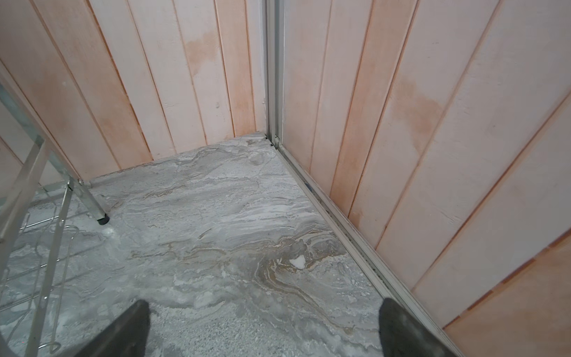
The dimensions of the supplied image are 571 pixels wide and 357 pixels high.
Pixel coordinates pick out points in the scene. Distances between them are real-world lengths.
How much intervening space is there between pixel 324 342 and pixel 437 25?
1.024ft

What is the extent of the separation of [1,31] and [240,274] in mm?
453

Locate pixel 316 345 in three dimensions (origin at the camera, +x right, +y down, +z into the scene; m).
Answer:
(0.032, 0.171, 0.259)

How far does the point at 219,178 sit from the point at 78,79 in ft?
0.90

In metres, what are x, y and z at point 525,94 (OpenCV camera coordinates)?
(0.169, -0.055, 0.182)

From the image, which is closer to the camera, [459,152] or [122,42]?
[459,152]

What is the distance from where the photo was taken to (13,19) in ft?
0.95

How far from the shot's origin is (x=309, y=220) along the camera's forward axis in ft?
1.26

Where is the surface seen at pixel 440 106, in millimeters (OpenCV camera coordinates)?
(145, -63, 235)

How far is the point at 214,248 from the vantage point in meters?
0.34

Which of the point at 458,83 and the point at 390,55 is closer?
the point at 458,83

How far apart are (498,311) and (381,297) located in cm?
10.8

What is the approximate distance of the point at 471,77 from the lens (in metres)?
0.21

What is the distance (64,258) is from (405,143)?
490mm

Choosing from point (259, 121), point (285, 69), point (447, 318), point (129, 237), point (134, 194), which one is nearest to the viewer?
point (447, 318)

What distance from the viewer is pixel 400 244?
31.8cm

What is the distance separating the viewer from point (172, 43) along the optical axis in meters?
0.39

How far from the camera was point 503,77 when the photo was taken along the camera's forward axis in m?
0.19

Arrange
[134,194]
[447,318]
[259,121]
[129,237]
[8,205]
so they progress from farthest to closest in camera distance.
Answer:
1. [259,121]
2. [134,194]
3. [129,237]
4. [447,318]
5. [8,205]

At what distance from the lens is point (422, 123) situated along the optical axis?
0.25 metres

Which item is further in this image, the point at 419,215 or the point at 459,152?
the point at 419,215

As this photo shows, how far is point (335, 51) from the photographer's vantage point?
33.9 cm

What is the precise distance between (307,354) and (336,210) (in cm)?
20.9
